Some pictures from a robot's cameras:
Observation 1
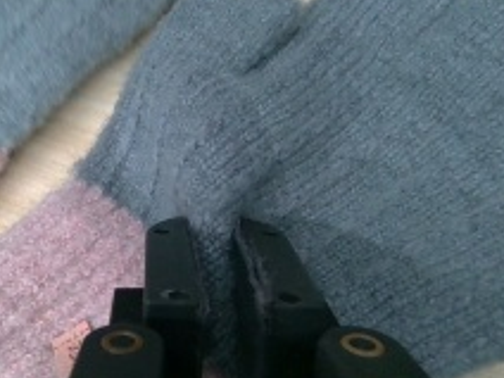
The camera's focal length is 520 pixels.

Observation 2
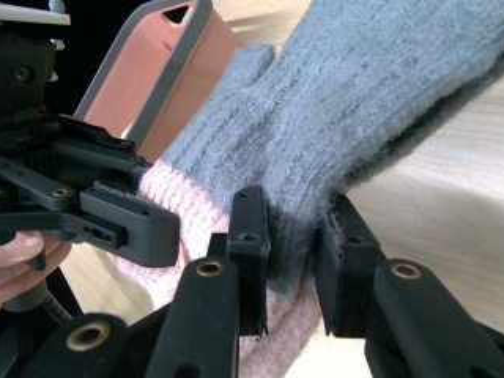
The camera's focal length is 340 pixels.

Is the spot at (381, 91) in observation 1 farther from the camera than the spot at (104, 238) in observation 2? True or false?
false
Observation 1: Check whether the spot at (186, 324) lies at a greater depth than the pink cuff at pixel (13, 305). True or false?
false
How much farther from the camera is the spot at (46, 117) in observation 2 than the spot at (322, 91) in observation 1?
83 millimetres
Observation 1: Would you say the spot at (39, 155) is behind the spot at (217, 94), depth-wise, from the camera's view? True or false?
true
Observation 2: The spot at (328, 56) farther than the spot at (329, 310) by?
about 27 millimetres
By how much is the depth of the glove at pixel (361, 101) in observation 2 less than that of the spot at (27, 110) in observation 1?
33 millimetres
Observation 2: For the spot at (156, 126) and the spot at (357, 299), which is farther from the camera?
the spot at (156, 126)
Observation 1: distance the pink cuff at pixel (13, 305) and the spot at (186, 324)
about 40 millimetres
